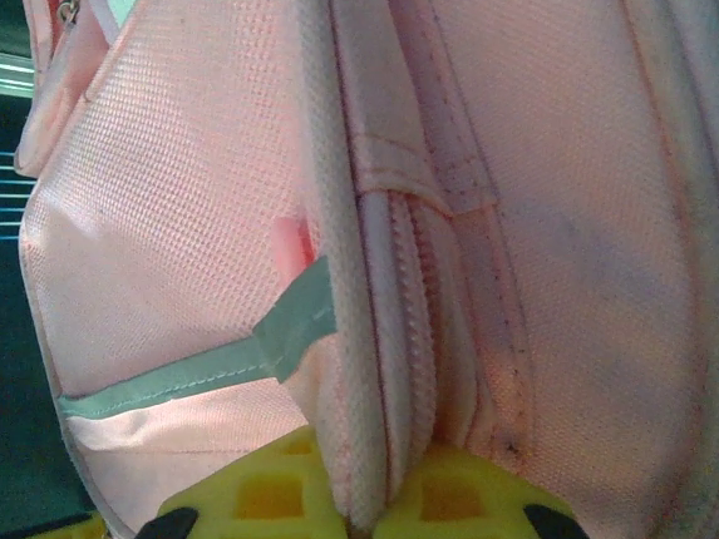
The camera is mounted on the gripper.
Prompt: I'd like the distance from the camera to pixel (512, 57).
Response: about 8.3 centimeters

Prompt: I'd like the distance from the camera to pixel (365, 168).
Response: about 6.8 centimeters

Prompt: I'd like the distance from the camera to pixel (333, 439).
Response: about 6.9 centimeters

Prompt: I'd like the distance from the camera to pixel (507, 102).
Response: about 8.5 centimeters

